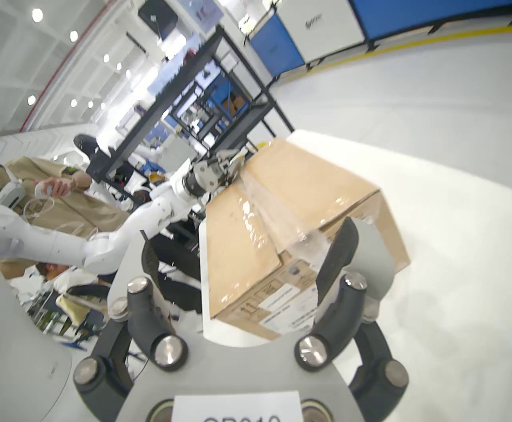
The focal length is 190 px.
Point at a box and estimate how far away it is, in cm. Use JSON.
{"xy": [262, 289], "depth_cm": 21.9}
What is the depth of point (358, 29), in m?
1.81
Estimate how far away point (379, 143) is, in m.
1.22
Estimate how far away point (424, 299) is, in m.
0.22
